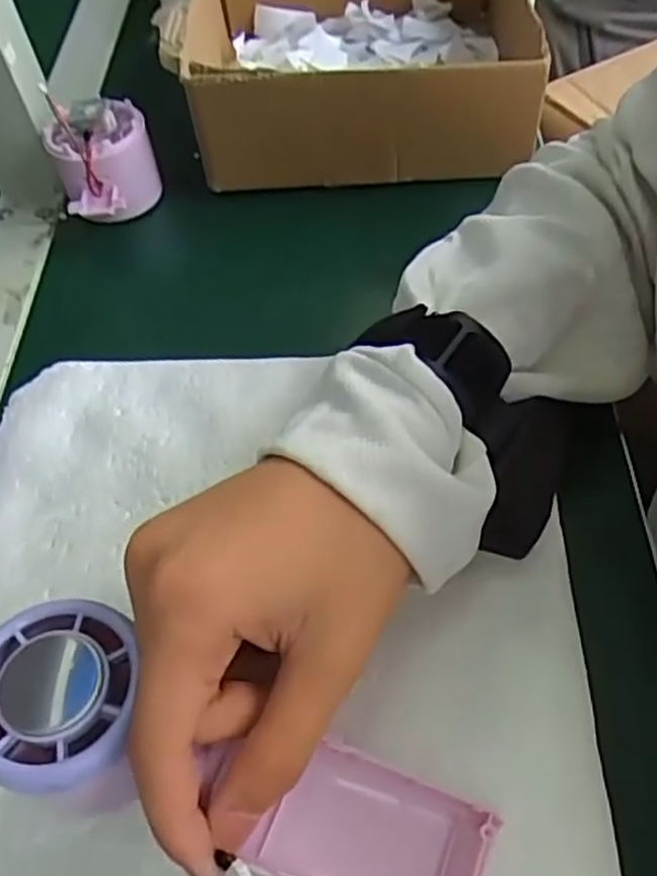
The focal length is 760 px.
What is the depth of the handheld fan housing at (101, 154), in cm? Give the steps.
Opposite edges: (101, 98), (102, 224)
True size: about 7.2 cm
Size in the image = sqrt((102 - 101)^2 + (224 - 98)^2) = 126 px
Depth = focal length * true size / size in the image = 760 * 7.2 / 126 = 43.4 cm
